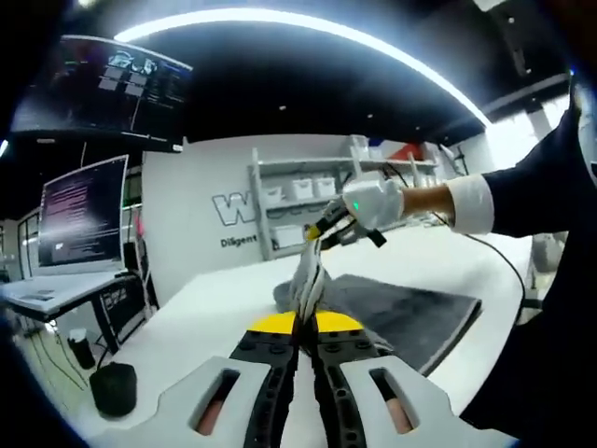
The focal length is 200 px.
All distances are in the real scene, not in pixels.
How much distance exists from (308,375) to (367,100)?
3489 mm

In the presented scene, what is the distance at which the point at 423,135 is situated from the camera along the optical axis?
3.974 meters

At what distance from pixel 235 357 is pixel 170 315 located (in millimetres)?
457

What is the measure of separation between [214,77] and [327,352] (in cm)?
268.1

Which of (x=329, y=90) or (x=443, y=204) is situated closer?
(x=443, y=204)

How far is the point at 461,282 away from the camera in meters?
0.252

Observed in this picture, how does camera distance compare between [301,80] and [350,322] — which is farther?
[301,80]

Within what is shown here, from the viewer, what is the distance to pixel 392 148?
13.644ft

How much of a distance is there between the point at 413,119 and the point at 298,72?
270.9 centimetres

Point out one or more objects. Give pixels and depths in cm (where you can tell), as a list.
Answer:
- dark grey towel (410, 317): 21.3 cm
- black cup (114, 387)
- white table (215, 308): 41.6 cm

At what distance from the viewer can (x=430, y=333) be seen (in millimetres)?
163

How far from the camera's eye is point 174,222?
2414 millimetres

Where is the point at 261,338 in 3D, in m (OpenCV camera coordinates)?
(-0.018, 0.053, 0.078)

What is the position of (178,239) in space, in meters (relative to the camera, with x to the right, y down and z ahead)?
(-1.741, 0.236, 2.412)

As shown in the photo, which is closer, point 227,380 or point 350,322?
point 227,380

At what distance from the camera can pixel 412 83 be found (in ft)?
7.323

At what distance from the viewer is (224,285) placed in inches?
26.89

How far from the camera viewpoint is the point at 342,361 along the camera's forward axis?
0.196 feet
